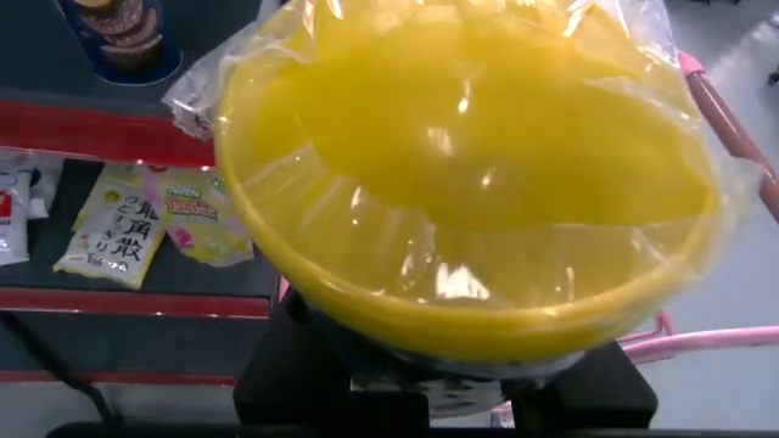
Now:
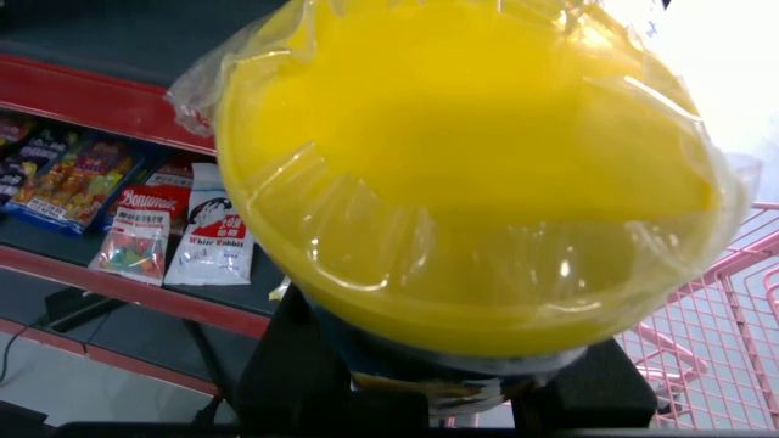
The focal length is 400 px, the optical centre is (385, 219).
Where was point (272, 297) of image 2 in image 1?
[55, 269]
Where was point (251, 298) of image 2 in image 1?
[36, 275]
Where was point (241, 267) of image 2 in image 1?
[13, 245]
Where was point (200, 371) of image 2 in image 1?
[20, 361]
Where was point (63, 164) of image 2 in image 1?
out of view
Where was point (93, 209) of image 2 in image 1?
out of view
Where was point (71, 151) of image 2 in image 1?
out of view
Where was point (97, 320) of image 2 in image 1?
out of view
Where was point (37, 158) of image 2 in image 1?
out of view
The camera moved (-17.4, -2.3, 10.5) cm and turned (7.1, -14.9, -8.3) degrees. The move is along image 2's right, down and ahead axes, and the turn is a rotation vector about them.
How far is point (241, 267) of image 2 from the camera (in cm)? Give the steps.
Match in image 1: (13, 245)
Lens distortion: small
Corrected for the turn = (13, 245) rotated by (-7.1, 14.9, 8.3) degrees = (167, 248)
Disparity in x = 167 - 241 = -74 px
Pixels from centre = 167 - 385 = -218 px
Depth = (focal length × move right - pixels from centre × move ahead) / disparity = (400 × (-17.4) - (-218) × 10.5) / (-74) = (-6960 - (-2289)) / (-74) = -4671 / (-74) = 63.1 cm
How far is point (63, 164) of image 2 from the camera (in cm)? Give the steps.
Match in image 1: out of view, so can't triangulate
Estimated depth ≈ 73.2 cm
